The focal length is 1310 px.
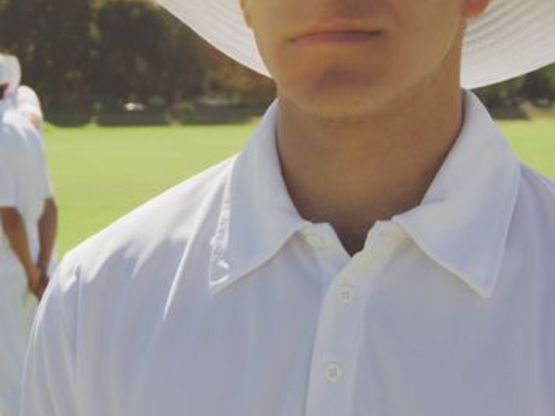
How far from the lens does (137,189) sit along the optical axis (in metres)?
29.2

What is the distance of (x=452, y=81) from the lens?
222 cm

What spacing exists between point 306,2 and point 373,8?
105 millimetres

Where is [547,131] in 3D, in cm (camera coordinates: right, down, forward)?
(1310, -372, 6343)

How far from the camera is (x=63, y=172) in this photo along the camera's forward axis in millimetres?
35288

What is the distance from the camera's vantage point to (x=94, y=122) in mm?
77756

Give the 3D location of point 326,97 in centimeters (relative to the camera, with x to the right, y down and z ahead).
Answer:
(8, -17, 203)

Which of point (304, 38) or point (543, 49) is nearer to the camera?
point (304, 38)

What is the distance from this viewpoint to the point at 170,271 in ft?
6.87

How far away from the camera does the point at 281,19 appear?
2.06 meters

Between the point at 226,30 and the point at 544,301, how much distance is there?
1185 millimetres

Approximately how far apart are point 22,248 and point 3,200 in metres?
0.33

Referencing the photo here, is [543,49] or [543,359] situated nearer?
[543,359]

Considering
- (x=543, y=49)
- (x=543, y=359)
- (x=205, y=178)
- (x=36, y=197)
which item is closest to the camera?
(x=543, y=359)

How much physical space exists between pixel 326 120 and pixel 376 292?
332mm

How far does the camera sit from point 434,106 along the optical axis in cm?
217

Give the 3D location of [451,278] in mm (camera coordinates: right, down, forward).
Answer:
(260, 104, 1971)

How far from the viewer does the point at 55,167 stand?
37245mm

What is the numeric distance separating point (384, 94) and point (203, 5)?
0.94 meters

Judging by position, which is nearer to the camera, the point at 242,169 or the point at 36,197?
the point at 242,169

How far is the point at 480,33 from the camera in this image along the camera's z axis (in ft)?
9.17

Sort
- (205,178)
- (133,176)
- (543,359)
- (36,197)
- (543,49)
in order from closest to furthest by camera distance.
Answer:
(543,359) → (205,178) → (543,49) → (36,197) → (133,176)

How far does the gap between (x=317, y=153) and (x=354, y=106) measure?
0.52ft
